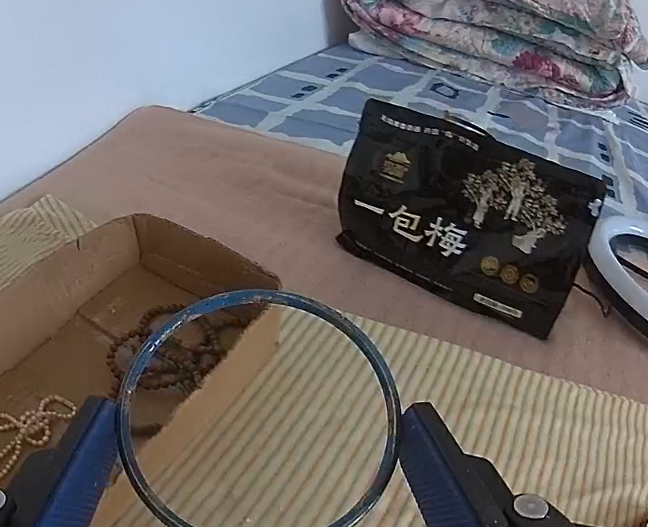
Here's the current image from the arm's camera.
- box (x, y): (24, 365)
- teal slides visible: no
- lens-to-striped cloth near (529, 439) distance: 13.2 inches
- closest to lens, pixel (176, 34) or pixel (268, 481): pixel (268, 481)
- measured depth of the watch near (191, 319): not found
